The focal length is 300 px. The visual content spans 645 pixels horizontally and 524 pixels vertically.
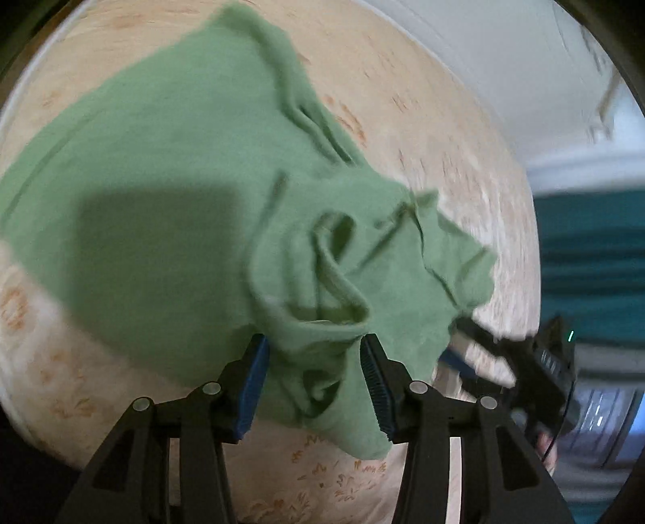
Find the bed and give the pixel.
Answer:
(403, 120)

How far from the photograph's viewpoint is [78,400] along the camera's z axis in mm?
93

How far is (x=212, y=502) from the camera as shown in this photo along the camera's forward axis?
0.04m

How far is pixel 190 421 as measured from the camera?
63mm

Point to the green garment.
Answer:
[181,210]
